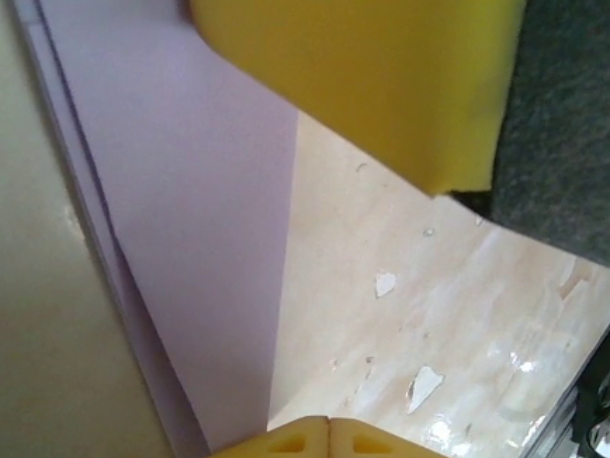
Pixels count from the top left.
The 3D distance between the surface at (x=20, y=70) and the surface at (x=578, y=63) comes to 51mm.
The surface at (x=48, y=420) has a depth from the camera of 68mm.
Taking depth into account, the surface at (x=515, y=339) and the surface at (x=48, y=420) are 151mm apart.
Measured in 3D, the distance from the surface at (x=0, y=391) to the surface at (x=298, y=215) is 47mm.
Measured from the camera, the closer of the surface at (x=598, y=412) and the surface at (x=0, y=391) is the surface at (x=0, y=391).
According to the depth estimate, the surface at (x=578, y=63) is 41mm from the camera.
